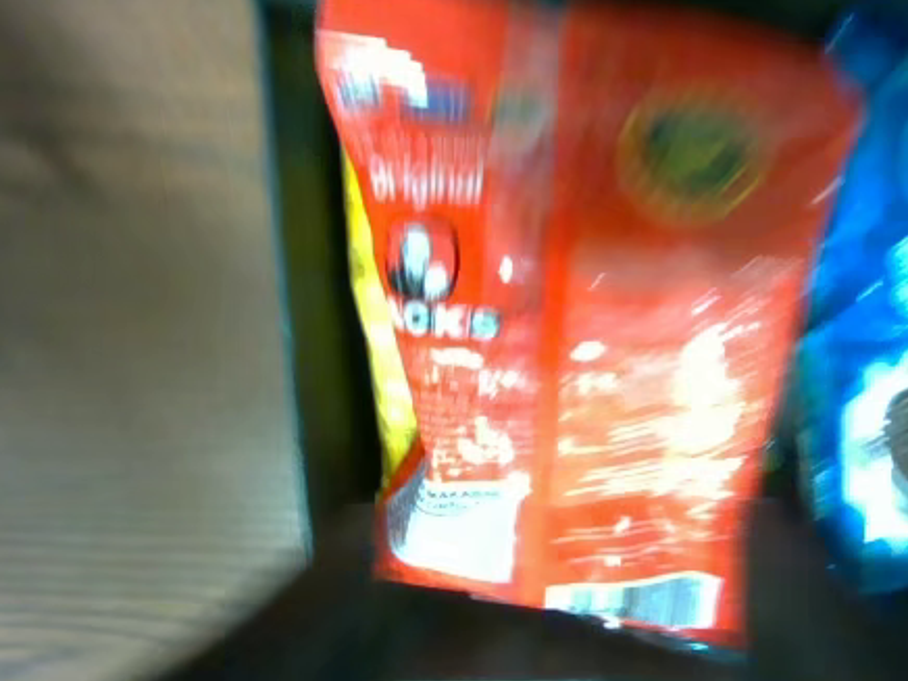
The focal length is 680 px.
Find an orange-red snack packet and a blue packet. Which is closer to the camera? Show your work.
Orange-red snack packet: at (596, 144), depth ≈ 13.9 cm
Blue packet: at (879, 340), depth ≈ 19.5 cm
Depths: 13.9 < 19.5
Closer to the camera: orange-red snack packet
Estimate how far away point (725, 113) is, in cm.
13.9
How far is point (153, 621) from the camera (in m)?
0.271
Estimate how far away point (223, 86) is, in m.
0.229
